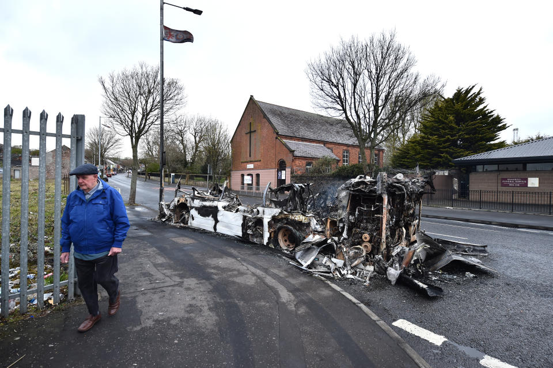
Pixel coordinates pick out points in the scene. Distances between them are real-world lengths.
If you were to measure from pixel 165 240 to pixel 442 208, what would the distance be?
17.6 m

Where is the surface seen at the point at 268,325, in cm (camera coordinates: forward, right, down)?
(342, -10, 171)

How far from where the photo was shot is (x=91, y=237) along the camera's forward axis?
10.1 feet

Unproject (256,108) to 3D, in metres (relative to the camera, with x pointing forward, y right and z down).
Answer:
(33.56, -2.36, -8.95)

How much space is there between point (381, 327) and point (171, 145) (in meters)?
49.9

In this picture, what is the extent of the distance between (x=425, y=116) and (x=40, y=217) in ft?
101

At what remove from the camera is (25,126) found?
10.9 ft

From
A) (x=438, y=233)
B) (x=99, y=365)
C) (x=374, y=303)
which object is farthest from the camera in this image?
(x=438, y=233)

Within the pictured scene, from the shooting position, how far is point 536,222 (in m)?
12.2

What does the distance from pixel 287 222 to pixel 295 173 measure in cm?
2222

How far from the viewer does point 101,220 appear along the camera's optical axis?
312cm

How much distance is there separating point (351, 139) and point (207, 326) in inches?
1501

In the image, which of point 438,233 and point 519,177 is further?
point 519,177

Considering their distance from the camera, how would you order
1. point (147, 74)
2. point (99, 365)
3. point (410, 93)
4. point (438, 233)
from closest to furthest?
point (99, 365) < point (438, 233) < point (147, 74) < point (410, 93)

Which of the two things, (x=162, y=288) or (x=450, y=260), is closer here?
(x=162, y=288)

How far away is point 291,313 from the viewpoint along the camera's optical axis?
378cm

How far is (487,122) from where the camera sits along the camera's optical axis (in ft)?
82.3

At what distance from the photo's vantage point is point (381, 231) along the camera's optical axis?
546 cm

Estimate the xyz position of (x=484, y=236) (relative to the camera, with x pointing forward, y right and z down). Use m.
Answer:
(9.00, 6.62, 1.69)

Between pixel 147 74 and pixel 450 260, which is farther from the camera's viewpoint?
pixel 147 74

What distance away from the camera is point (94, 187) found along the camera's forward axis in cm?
319

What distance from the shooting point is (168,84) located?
57.4 feet

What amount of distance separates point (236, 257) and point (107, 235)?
3576mm
